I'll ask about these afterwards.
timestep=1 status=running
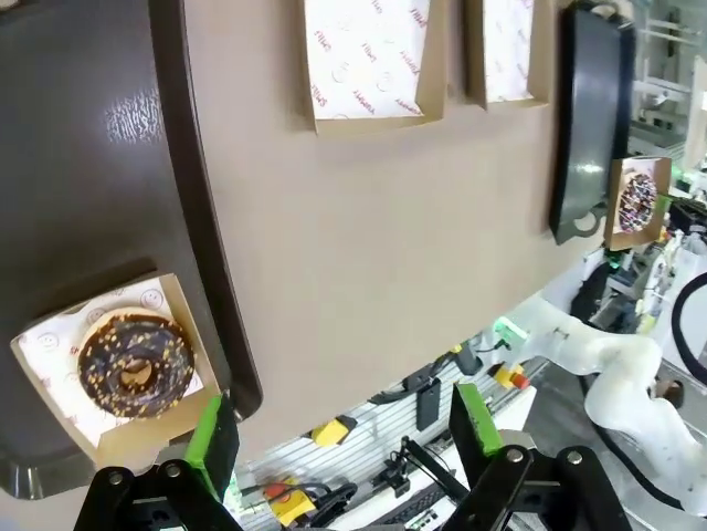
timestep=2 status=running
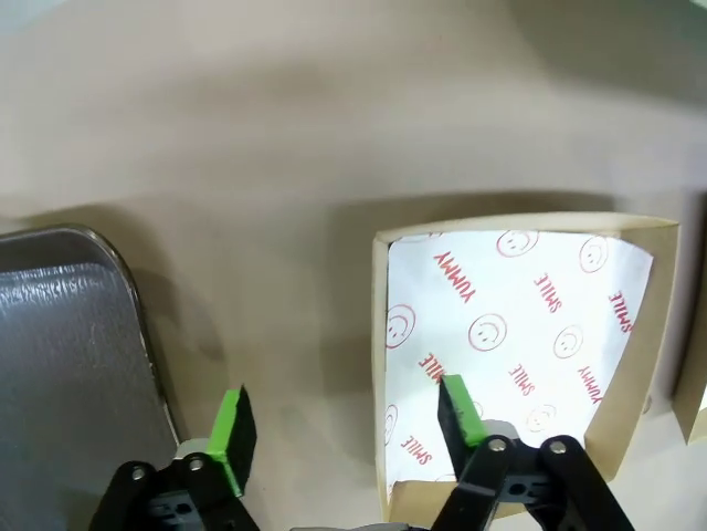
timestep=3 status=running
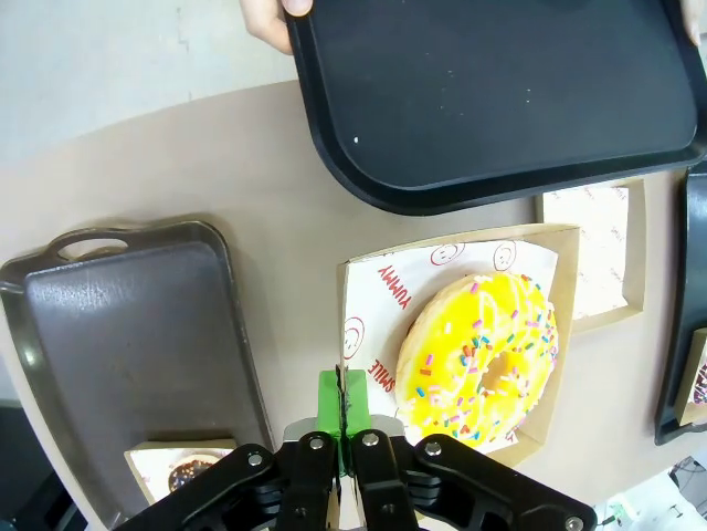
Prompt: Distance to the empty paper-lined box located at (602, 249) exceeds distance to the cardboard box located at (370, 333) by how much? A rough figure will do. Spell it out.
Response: Twenty centimetres

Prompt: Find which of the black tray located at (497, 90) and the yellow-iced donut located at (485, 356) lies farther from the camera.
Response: The black tray

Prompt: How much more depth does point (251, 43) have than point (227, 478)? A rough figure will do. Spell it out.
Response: Ninety-eight centimetres

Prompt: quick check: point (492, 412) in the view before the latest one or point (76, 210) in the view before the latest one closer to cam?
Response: Point (76, 210) in the view before the latest one

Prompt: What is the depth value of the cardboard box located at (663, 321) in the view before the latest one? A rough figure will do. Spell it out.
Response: Fourteen centimetres

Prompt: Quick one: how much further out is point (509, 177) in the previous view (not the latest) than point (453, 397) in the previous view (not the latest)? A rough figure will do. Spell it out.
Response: Three centimetres

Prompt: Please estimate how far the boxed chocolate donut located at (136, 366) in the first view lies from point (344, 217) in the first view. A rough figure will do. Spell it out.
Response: Twenty-one centimetres

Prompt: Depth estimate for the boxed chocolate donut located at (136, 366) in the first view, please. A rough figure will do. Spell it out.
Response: Twenty-six centimetres

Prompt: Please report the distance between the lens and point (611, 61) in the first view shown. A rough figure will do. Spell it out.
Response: Fifty-two centimetres

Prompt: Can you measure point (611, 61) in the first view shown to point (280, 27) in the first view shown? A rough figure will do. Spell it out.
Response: Sixty centimetres

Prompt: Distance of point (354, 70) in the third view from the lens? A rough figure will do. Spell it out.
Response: Nineteen centimetres

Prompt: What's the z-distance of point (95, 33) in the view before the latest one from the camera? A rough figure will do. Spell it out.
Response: Thirteen centimetres

